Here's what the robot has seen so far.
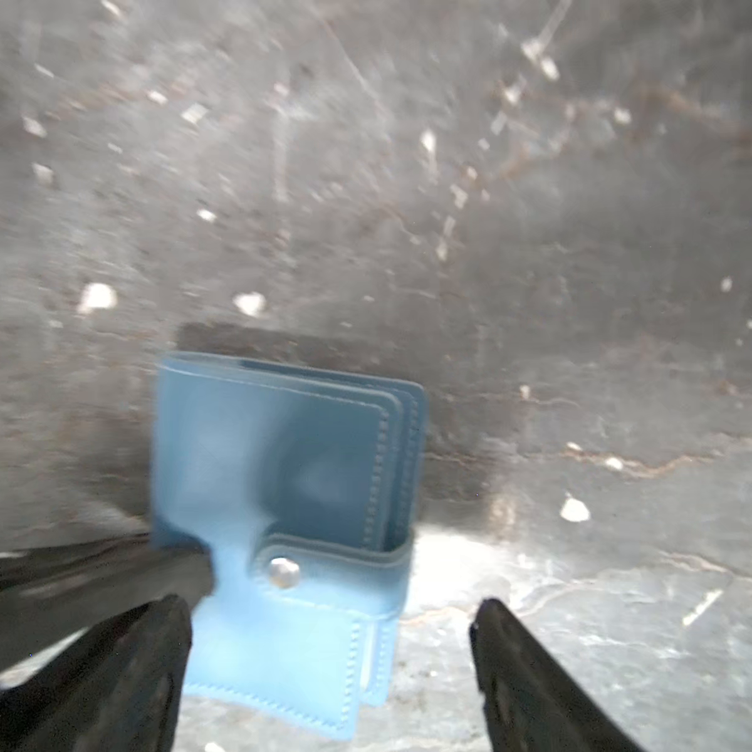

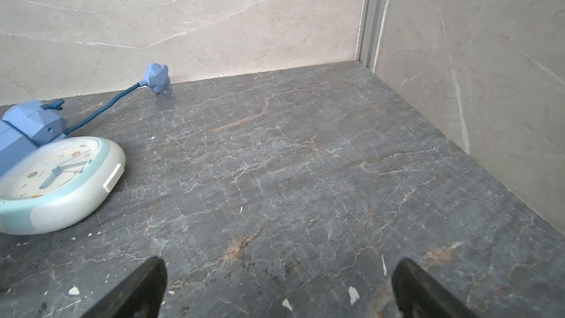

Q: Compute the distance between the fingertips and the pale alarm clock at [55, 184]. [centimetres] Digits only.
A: 23.8
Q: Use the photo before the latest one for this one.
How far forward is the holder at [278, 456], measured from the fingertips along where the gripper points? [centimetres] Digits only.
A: 3.5
